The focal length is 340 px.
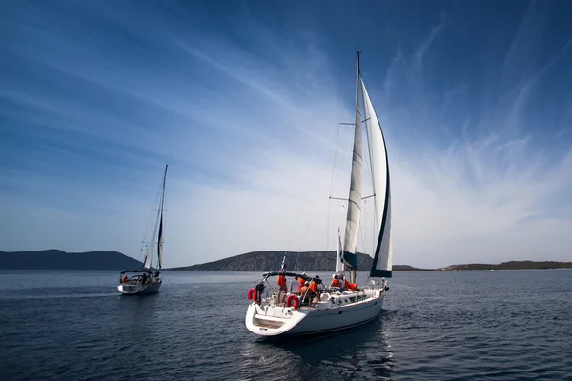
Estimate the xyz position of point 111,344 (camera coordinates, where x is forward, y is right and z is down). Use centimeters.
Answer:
(1794, -926, 815)

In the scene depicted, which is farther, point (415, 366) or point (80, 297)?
point (80, 297)

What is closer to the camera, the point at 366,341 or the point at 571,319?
the point at 366,341

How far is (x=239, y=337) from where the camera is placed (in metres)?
19.4

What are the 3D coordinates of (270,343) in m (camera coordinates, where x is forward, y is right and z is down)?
(17.34, -0.81, 7.83)

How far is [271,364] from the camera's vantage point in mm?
14039

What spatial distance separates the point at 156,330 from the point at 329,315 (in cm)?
1146

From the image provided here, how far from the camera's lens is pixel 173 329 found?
2250cm

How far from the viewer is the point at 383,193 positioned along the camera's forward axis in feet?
79.9

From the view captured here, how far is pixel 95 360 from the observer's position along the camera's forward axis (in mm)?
14766

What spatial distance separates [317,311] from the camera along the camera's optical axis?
17.3m

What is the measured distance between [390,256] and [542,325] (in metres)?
10.8

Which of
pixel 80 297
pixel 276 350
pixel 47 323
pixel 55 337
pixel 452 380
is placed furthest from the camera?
pixel 80 297

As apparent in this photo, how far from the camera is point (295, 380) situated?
40.1ft

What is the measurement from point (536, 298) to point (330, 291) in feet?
110

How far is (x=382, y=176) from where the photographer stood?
24.7 meters

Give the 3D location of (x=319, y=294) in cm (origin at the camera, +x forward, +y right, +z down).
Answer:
(1850, 185, 570)

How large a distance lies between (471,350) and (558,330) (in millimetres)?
9320

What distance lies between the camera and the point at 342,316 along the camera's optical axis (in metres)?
19.2

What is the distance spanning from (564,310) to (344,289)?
22407 millimetres

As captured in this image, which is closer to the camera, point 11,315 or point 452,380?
point 452,380

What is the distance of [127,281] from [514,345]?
145ft

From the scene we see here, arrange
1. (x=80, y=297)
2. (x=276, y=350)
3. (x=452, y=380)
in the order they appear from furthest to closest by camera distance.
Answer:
(x=80, y=297)
(x=276, y=350)
(x=452, y=380)
